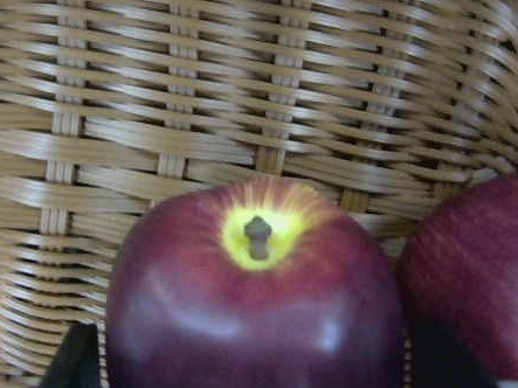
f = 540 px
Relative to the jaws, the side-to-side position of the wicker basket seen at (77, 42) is 5.2 centimeters to the left.
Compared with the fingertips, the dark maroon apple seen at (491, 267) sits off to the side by 5.7 centimeters to the right.
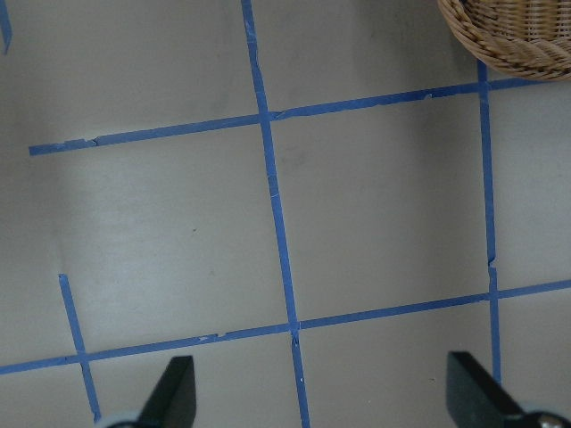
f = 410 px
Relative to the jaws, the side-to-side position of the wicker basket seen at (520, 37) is 22.5 centimeters to the right.
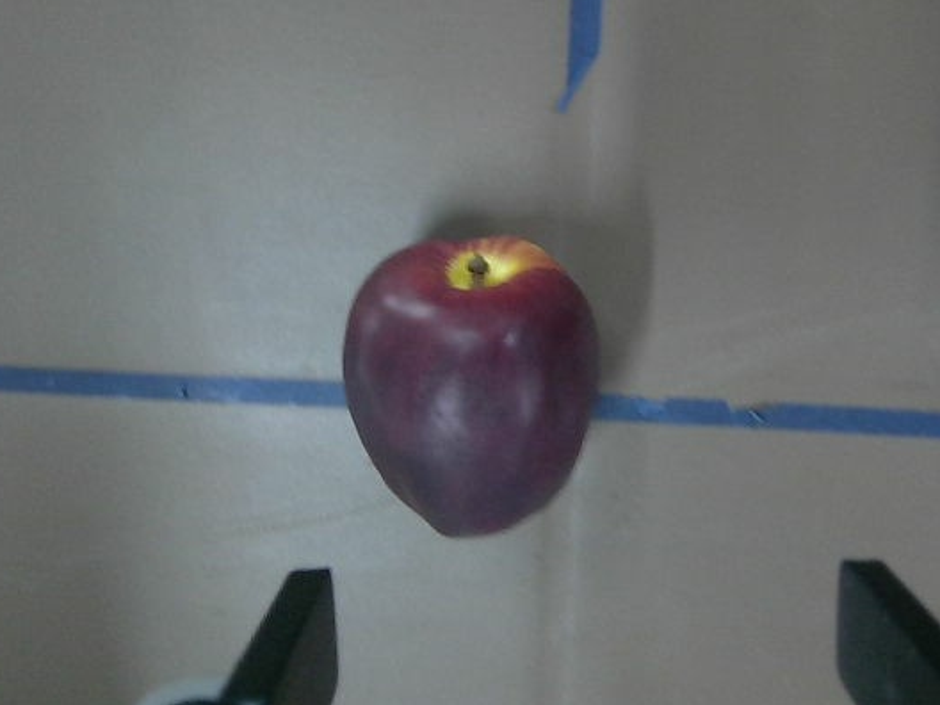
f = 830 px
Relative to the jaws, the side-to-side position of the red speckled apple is 2.5 centimeters to the left.
